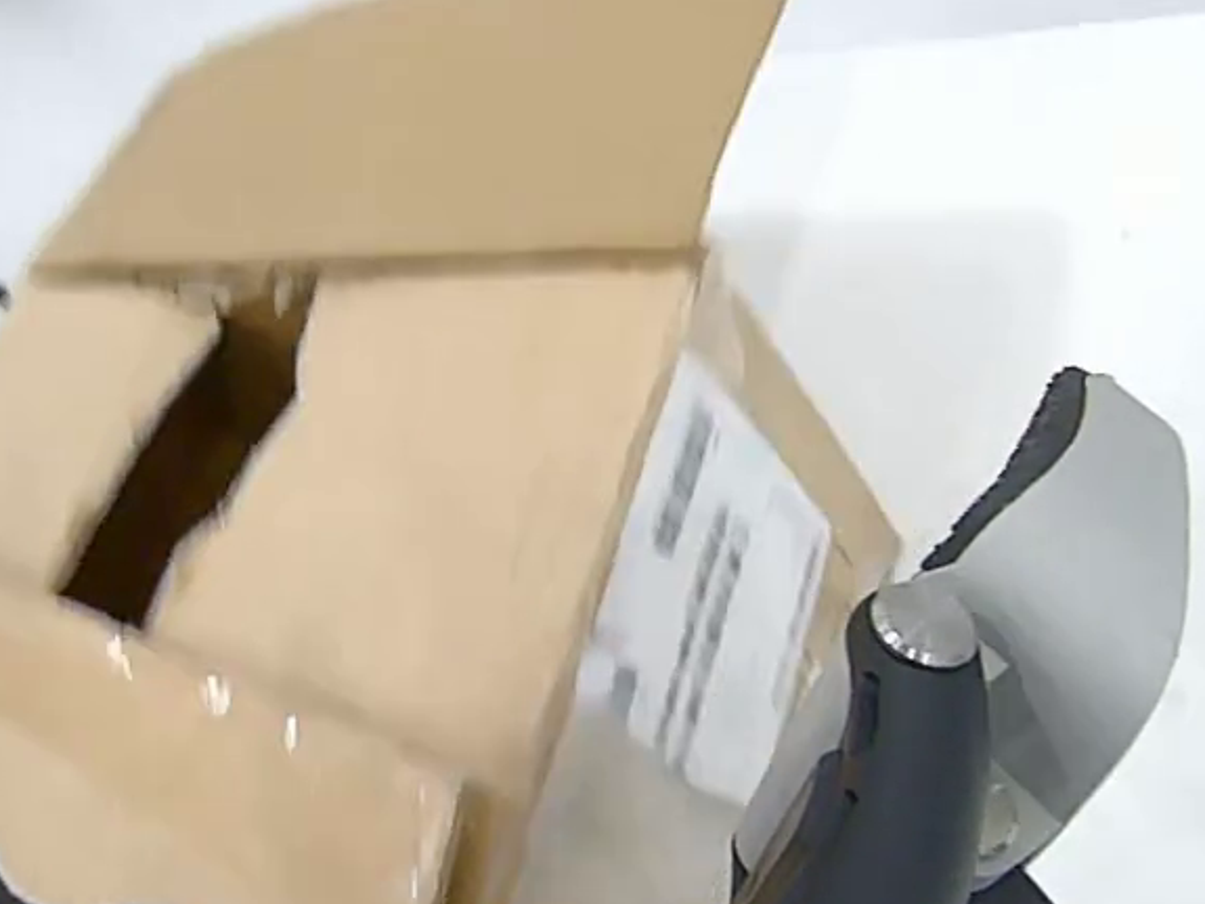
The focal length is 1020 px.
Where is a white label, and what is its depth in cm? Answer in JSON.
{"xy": [709, 569], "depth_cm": 21.5}
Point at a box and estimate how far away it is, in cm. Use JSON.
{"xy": [344, 514], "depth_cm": 23.9}
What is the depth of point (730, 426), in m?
0.219
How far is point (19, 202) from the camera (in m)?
2.894
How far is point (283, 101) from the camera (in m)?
0.355
